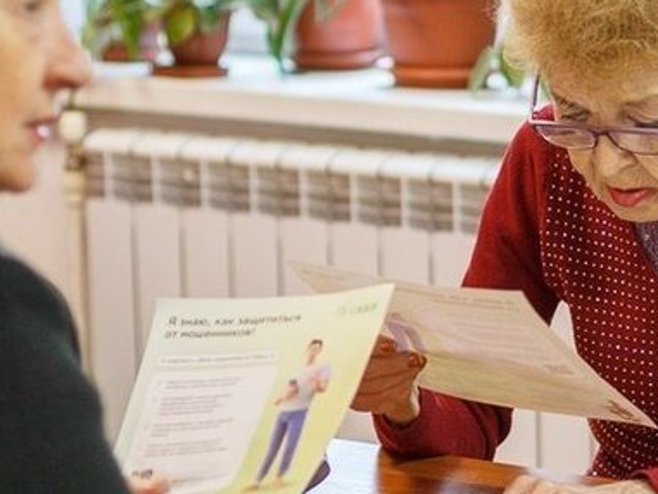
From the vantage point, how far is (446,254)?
2.94 m

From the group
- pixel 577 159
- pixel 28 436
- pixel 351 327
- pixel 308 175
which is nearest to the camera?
pixel 28 436

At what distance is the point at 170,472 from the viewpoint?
1.54 meters

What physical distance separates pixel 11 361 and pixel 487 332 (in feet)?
2.24

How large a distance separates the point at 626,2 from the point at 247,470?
548mm

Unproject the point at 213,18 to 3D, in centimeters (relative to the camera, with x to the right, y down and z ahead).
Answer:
(-19, -38, 326)

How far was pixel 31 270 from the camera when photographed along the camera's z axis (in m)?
1.11

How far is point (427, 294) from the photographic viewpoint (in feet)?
5.56

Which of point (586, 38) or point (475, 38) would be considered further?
point (475, 38)

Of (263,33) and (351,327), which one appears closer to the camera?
(351,327)

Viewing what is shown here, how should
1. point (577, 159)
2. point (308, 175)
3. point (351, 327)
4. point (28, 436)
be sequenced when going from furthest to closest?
point (308, 175), point (577, 159), point (351, 327), point (28, 436)

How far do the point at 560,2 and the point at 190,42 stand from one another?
1.63m

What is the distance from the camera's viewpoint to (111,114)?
3372 mm

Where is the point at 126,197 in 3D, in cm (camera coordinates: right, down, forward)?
(-34, -8, 329)

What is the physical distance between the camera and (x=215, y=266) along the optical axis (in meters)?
3.21

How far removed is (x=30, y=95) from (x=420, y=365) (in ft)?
2.25

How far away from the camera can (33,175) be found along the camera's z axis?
1239 mm

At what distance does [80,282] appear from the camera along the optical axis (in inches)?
134

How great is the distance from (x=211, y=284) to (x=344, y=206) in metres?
0.30

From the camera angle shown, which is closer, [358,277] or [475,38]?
[358,277]

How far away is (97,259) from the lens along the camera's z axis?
132 inches

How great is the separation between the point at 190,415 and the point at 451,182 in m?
1.39

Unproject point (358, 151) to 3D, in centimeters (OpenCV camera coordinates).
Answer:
(5, -15, 304)
